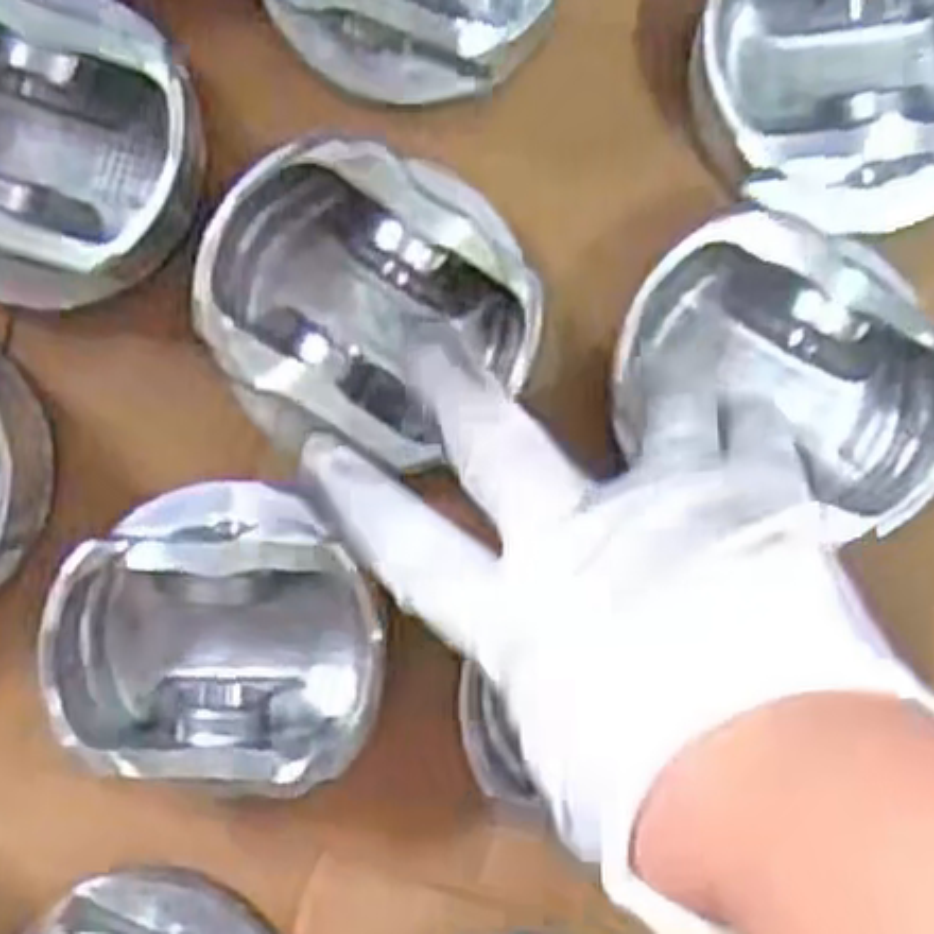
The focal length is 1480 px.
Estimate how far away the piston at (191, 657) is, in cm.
43.5
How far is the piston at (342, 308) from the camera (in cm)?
42.5
